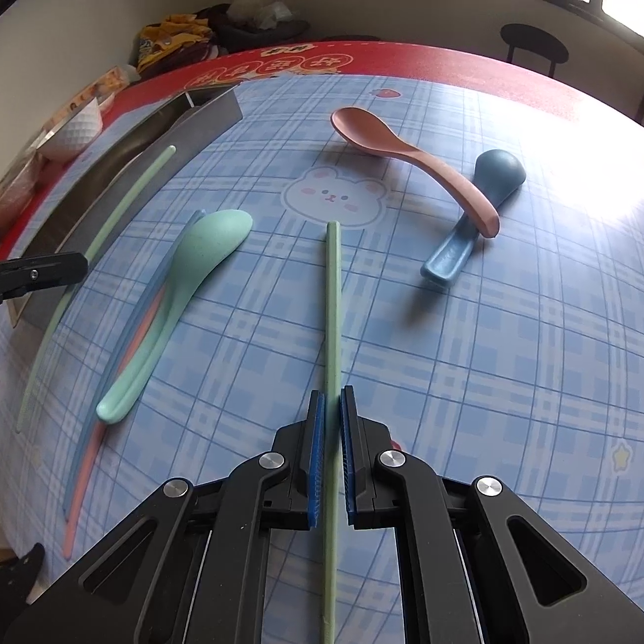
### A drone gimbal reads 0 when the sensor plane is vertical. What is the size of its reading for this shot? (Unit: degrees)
64

